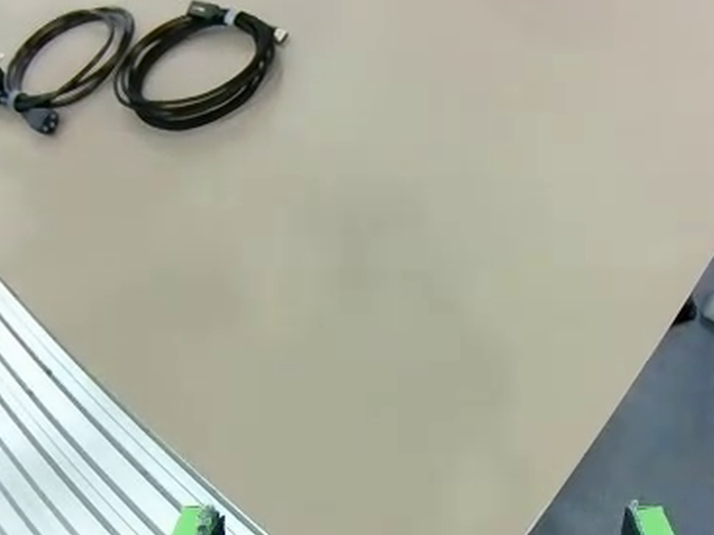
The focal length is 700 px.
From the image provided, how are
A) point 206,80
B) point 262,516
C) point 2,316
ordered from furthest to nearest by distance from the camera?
point 2,316 → point 206,80 → point 262,516

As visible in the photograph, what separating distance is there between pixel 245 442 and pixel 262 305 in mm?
99

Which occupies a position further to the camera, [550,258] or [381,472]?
[550,258]

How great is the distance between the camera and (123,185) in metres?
0.577

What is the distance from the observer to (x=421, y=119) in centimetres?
54.5

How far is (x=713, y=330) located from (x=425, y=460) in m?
1.118

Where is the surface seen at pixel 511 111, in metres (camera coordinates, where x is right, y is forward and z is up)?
(0.119, 0.534, 0.124)

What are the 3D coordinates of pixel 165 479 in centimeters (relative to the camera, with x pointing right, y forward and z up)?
(-17.2, 58.9, -18.5)

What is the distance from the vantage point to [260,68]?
59.3 centimetres

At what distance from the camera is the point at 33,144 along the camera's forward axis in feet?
2.089

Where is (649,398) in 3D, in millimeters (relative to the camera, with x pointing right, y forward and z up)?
(563, 1258, -246)

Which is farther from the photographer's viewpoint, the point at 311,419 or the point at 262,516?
the point at 311,419

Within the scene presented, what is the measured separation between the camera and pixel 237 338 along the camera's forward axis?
1.566 ft

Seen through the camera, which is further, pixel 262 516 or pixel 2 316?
pixel 2 316

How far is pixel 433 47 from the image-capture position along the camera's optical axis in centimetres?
58.7

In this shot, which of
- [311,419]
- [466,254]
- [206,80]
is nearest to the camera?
[311,419]

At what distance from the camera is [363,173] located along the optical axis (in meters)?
0.528

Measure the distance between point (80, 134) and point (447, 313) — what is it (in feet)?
1.298

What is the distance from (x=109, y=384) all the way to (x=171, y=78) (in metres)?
0.305

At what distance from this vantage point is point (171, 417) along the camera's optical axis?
457 mm

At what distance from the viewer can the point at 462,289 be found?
1.518 ft

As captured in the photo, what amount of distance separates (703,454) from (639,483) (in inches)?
5.53

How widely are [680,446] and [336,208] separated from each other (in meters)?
0.999
